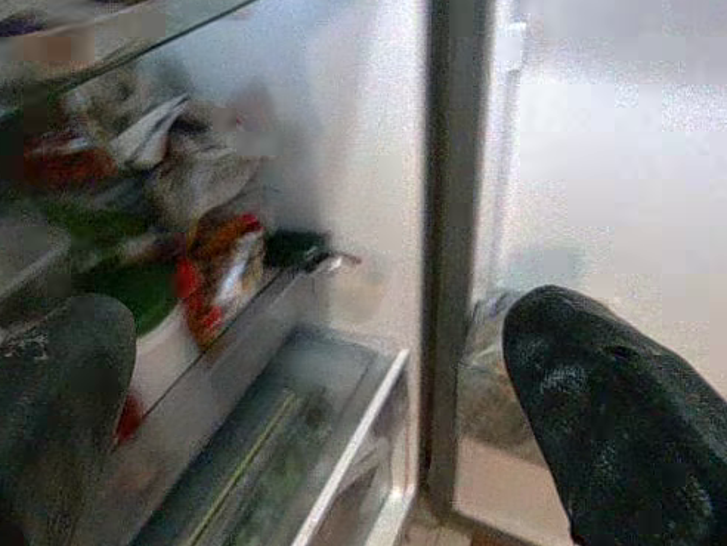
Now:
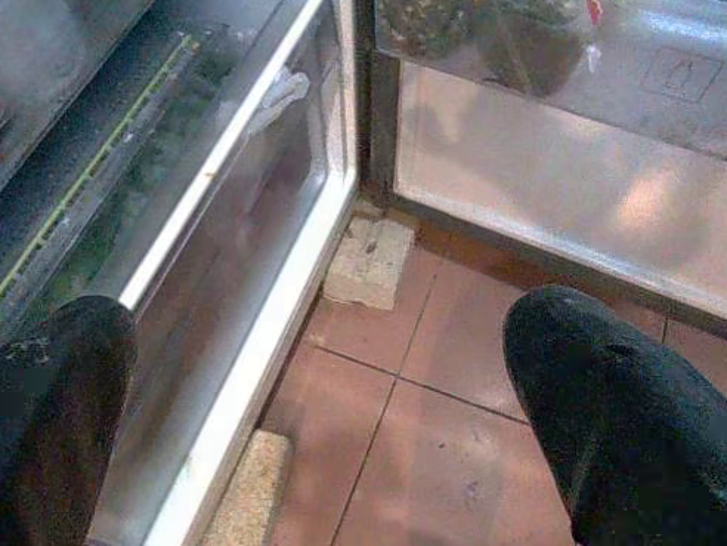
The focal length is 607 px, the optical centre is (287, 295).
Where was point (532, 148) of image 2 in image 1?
hidden
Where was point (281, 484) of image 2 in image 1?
out of view
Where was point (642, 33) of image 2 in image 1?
hidden
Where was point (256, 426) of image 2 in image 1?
out of view
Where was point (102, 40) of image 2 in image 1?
[229, 398]
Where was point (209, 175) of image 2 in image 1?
[309, 522]
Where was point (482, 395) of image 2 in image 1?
out of view
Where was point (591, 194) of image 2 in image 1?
hidden
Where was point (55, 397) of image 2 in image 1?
on the gripper
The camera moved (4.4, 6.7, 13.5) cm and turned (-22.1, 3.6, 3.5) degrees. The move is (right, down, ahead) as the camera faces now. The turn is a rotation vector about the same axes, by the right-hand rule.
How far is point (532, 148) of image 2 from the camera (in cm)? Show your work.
Match in image 1: hidden, so can't triangulate
Depth by eye ≈ 56.5 cm
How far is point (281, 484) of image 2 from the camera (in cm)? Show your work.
Match in image 1: out of view, so can't triangulate
Depth by eye ≈ 67.4 cm
